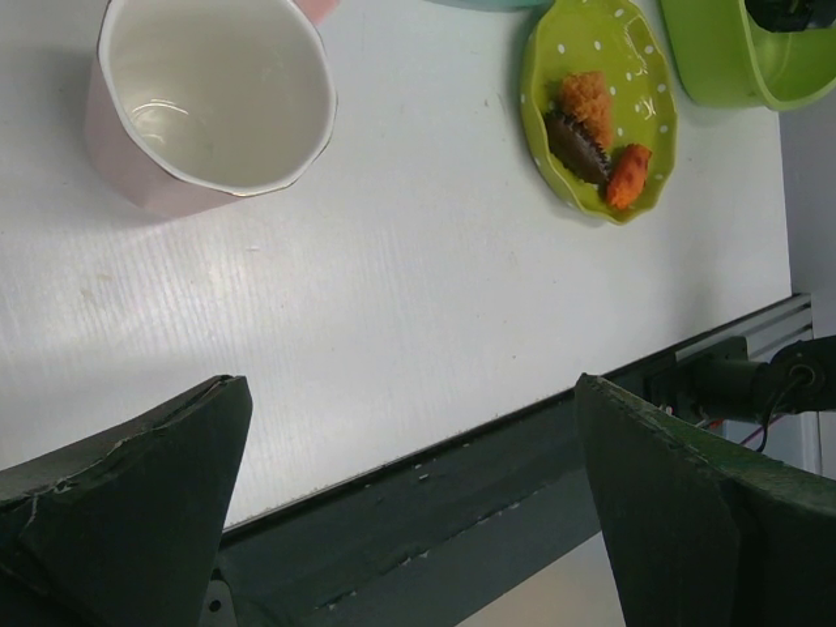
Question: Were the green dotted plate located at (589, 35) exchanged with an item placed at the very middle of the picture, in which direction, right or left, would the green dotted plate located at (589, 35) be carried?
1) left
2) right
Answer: 1)

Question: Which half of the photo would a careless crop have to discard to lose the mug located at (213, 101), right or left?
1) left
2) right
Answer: 1)

